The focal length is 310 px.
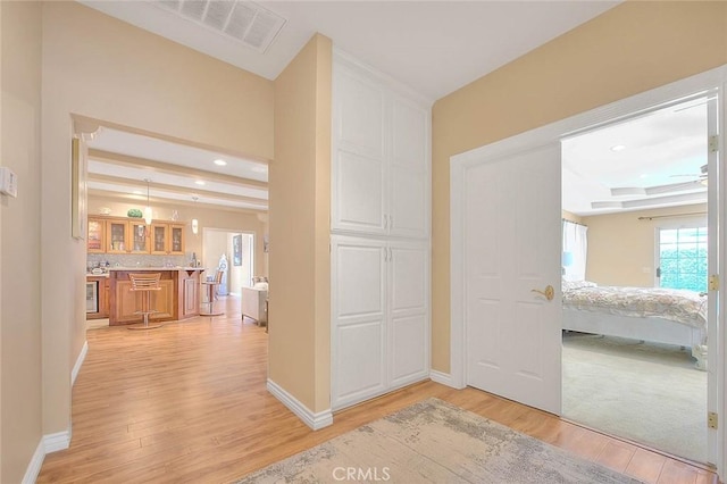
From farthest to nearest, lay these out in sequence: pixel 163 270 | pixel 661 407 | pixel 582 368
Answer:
pixel 163 270 → pixel 582 368 → pixel 661 407

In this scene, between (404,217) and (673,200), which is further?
(673,200)

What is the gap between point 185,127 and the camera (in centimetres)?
251

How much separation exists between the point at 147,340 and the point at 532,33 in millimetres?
6234

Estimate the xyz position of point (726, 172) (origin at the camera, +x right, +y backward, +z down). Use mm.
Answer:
(2032, -1743, -391)

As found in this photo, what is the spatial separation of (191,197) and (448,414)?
7.53 metres

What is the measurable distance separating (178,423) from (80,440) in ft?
1.90

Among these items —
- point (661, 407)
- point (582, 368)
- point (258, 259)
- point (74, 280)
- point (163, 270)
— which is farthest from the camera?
point (258, 259)

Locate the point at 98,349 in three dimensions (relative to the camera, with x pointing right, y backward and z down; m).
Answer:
(-3.71, -4.35, 1.50)

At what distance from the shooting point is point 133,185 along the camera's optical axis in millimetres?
6348

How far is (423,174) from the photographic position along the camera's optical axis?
328 cm

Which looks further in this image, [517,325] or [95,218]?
[95,218]

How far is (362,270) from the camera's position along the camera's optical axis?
272 cm

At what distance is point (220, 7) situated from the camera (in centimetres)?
216

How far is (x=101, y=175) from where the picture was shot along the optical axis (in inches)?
233

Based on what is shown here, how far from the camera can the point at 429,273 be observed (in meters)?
3.31

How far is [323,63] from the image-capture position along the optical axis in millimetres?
2402

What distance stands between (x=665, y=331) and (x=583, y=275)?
4827 millimetres

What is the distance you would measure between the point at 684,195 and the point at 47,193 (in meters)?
9.86

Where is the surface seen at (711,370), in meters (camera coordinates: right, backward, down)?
(2.02, -1.81, 0.75)

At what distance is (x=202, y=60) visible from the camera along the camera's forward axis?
2.63m

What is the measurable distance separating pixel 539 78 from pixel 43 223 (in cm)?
372
